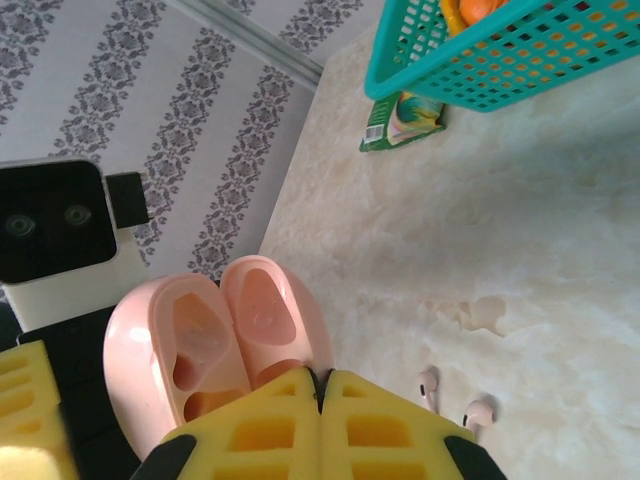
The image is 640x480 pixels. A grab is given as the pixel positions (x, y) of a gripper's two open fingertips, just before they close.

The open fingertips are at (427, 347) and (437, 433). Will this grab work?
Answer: Yes

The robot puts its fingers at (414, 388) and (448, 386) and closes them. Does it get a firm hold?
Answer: Yes

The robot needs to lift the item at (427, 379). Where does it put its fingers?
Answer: [[418, 394], [446, 381]]

